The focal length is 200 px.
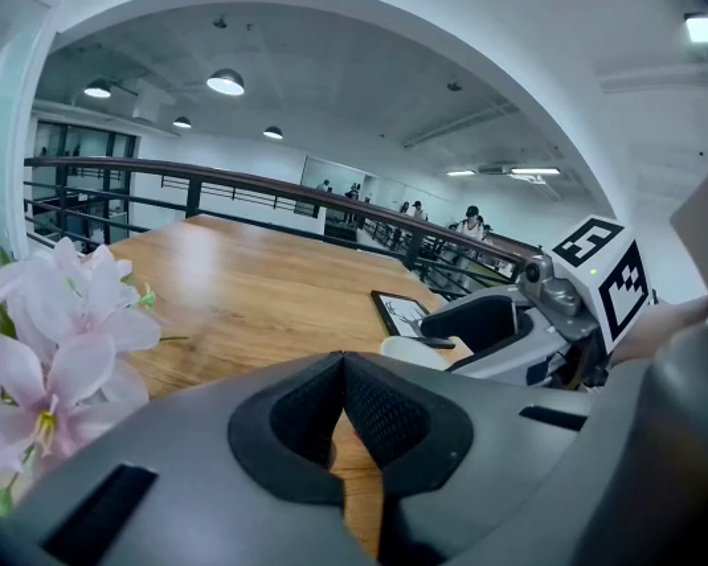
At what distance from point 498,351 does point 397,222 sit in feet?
3.414

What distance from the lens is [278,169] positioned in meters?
4.716

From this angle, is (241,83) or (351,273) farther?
(241,83)

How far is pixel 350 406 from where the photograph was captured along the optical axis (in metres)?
0.103

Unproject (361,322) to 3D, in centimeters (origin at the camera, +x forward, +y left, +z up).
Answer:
(42.7, -1.7, -8.3)

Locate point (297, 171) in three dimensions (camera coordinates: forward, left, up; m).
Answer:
(4.844, 1.548, 3.062)

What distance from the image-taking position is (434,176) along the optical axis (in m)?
5.308

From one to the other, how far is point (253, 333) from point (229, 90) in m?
3.306

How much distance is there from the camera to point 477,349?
0.203 meters

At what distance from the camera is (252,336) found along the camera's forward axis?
0.289m

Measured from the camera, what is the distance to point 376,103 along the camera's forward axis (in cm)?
331.8

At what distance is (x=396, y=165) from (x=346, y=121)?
186.1 centimetres

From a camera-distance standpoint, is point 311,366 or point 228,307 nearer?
point 311,366

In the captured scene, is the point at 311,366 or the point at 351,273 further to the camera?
the point at 351,273

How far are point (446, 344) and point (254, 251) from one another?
1.911 feet

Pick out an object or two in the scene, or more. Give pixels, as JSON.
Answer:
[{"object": "cup", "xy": [416, 351]}]

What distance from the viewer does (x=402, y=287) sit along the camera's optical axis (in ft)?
2.288

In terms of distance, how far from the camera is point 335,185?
16.812 ft
